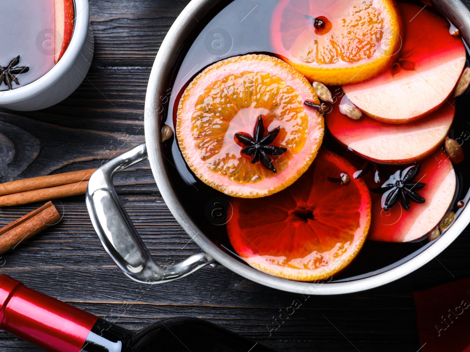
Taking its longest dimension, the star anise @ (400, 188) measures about 2.7 centimeters.
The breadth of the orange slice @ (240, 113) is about 7.6 centimeters.
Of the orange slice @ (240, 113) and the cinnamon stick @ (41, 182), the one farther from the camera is the cinnamon stick.
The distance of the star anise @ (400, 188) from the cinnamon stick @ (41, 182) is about 22.0 centimeters.
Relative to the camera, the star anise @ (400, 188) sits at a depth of 30.4 centimeters.
